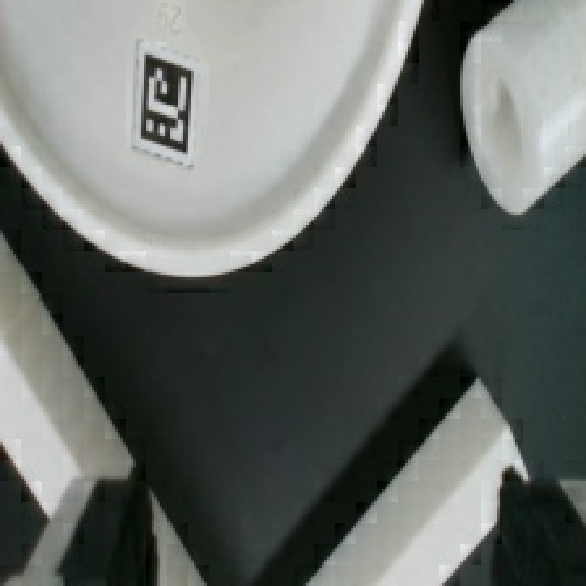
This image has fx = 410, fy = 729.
Relative to the camera, is the spot at [275, 249] nearer than the spot at [527, 184]? (Y/N)

N

Which is more close to camera, the spot at [477, 336] or the spot at [53, 142]?

the spot at [53, 142]

I need to know: is the spot at [375, 558] over 10 cm from the camera? (Y/N)

Y

Could you tell me how far apart the spot at [275, 249] and the spot at [527, 184] really are? Use centimeters. No need to be exact.

11 cm

